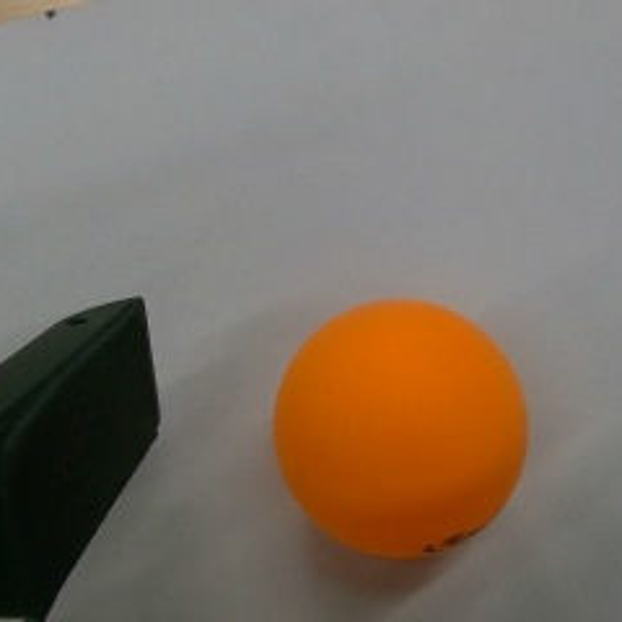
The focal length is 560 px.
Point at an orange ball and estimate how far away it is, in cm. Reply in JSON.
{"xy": [400, 428], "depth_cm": 7.7}
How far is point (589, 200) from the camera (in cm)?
14.8
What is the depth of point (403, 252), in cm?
13.2
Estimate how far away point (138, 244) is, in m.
0.124
